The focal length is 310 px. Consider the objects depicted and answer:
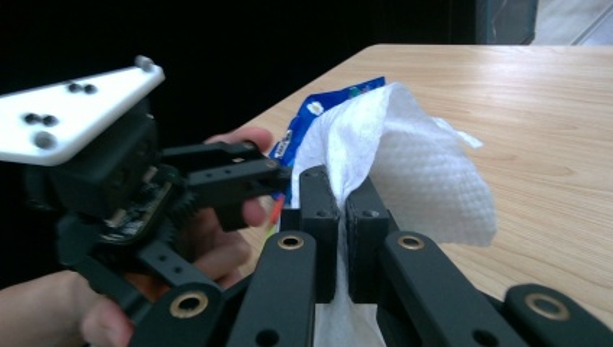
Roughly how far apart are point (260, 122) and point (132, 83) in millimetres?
394

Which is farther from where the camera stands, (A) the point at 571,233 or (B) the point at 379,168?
(A) the point at 571,233

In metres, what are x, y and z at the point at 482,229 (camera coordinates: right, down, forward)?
(0.074, 0.023, 0.131)

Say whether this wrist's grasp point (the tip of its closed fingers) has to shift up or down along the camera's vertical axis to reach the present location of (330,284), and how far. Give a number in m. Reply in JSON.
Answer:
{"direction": "down", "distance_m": 0.020}

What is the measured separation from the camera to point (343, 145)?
0.099 m

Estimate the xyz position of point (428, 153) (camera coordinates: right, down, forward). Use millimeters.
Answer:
(44, -7, 112)

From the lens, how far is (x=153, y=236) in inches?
5.58

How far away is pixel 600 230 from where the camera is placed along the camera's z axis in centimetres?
21.0

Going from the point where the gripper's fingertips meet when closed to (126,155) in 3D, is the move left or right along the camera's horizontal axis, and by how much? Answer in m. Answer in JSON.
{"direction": "left", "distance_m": 0.080}

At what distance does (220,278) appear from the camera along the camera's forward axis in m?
0.192

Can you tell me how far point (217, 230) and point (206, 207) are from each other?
0.035 metres

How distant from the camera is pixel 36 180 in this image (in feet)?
0.375

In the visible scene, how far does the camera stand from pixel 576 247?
20.6 centimetres

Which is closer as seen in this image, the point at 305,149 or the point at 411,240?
the point at 411,240

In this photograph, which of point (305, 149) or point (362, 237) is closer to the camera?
point (362, 237)

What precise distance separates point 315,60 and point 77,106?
94.0cm

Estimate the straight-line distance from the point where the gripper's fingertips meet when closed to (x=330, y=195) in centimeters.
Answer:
2.4

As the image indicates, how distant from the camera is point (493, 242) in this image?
227mm

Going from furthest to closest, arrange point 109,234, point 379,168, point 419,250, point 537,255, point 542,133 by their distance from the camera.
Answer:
1. point 542,133
2. point 537,255
3. point 109,234
4. point 379,168
5. point 419,250

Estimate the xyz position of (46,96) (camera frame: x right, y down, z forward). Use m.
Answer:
(-0.096, -0.029, 0.116)

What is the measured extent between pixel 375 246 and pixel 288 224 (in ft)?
0.079

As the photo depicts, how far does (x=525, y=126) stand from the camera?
312mm

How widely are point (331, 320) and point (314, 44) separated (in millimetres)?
990

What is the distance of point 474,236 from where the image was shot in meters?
0.134

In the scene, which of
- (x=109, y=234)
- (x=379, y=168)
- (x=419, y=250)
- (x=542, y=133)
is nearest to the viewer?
(x=419, y=250)

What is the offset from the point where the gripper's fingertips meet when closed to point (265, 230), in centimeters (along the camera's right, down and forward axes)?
(-4.8, 4.7, 19.7)

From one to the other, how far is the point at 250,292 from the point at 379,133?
0.200 ft
